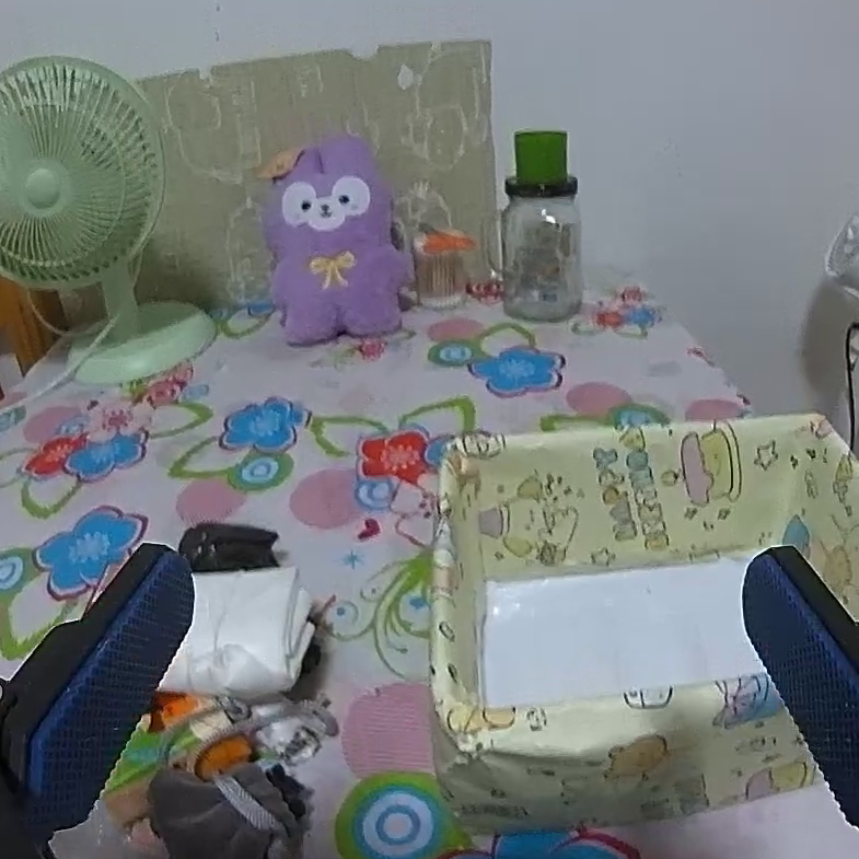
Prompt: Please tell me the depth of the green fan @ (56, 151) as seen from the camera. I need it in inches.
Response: 18.6 in.

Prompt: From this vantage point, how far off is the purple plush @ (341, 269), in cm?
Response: 64.2 cm.

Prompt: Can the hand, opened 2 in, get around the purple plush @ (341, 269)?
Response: No.

